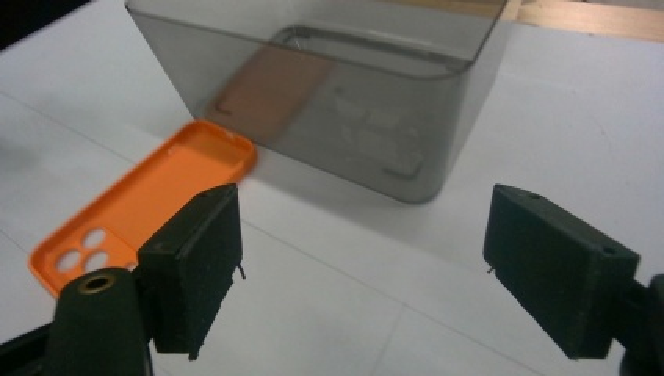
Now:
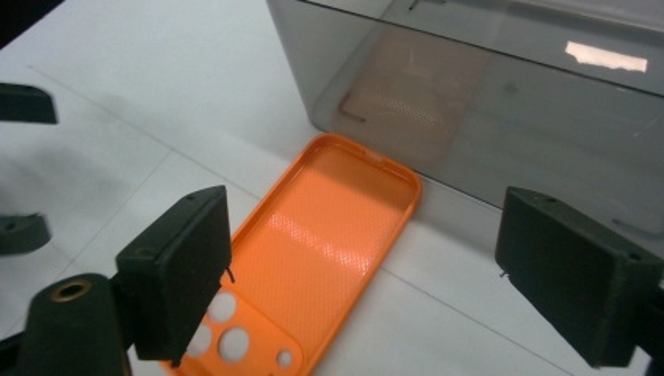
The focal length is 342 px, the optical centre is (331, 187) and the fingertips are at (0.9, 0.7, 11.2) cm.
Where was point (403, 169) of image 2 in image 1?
[246, 142]
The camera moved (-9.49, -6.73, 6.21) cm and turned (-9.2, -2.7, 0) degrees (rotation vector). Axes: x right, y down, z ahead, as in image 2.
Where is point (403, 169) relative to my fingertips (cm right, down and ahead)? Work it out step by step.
Match in image 1: (246, 142)
Lens distortion: small
With the camera's turn undone = (246, 142) rotated by (9.2, 2.7, 0) degrees = (260, 85)
Shift in x = 260 − 403 = -143 px
Pixels from centre = 260 − 331 = -71 px
Depth = (focal length × move right − pixels from centre × move ahead) ÷ shift = (342 × (-9.49) − (-71) × 6.21) ÷ (-143) = (-3245.58 − (-440.91)) ÷ (-143) = -2804.67 ÷ (-143) = 19.6 cm
Right of the camera = (x − centre x) × depth ÷ focal length = (403 − 331) × 19.6 ÷ 342 = 4.1 cm
Down from the camera = (y − centre y) × depth ÷ focal length = (169 − 187) × 19.6 ÷ 342 = -1.0 cm
Offset = (right, down, depth) − fingertips = (4.1, -1.0, 19.6) − (0.9, 0.7, 11.2) = (3.2, -1.7, 8.4) cm
Between the fingers? no
